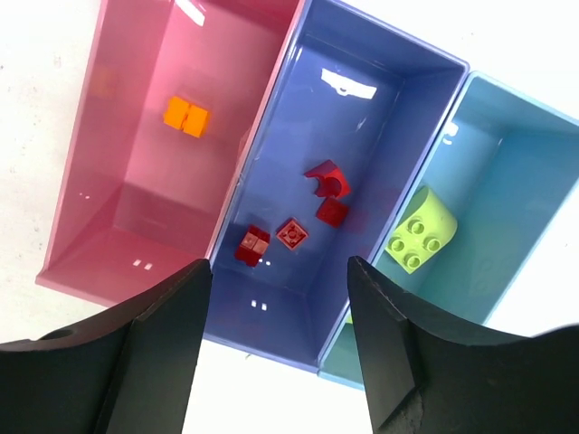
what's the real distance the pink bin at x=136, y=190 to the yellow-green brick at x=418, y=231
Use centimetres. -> 18.1 centimetres
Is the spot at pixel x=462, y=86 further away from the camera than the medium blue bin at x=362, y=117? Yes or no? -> no
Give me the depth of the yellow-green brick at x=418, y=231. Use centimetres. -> 22.2 centimetres
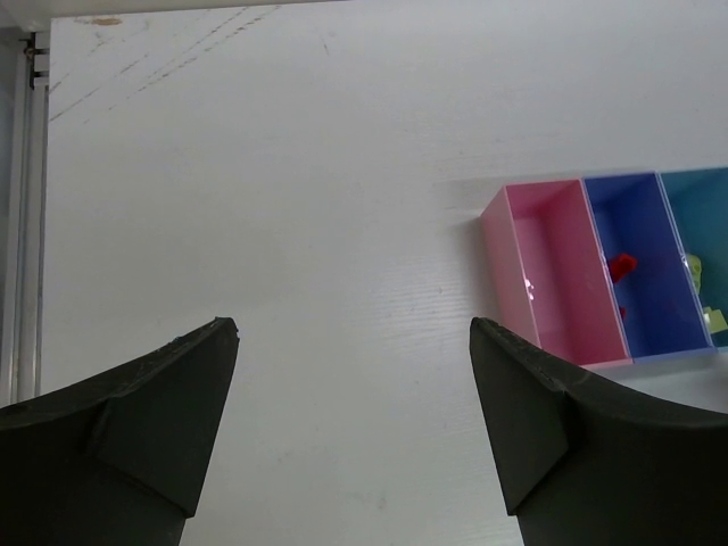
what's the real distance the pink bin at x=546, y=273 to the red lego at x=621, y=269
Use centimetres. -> 6.9 centimetres
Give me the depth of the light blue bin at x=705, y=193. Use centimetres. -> 43.3 centimetres
